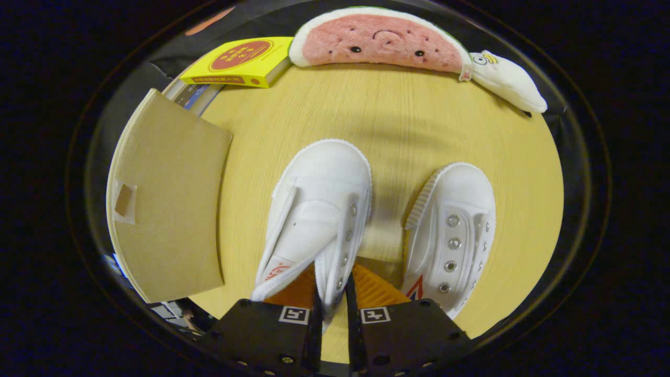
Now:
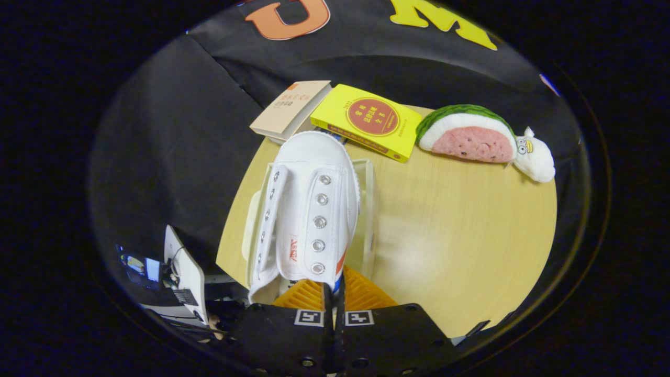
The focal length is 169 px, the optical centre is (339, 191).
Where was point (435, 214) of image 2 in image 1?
[299, 147]
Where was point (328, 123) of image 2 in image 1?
[191, 76]
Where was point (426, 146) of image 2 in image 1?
[297, 59]
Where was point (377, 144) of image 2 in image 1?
[231, 76]
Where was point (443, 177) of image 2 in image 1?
[325, 90]
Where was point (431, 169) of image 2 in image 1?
[307, 85]
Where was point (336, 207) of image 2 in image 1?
moved
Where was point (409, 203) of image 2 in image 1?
[259, 138]
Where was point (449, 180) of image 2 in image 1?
[337, 92]
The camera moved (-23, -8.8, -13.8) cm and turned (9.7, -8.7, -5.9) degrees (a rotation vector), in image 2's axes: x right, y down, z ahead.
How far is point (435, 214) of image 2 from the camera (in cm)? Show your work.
Same point in image 1: (299, 147)
Lens distortion: too large to triangulate
Estimated depth ≈ 33.6 cm
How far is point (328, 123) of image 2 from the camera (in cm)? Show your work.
Same point in image 1: (191, 76)
Lens distortion: too large to triangulate
Estimated depth ≈ 37.8 cm
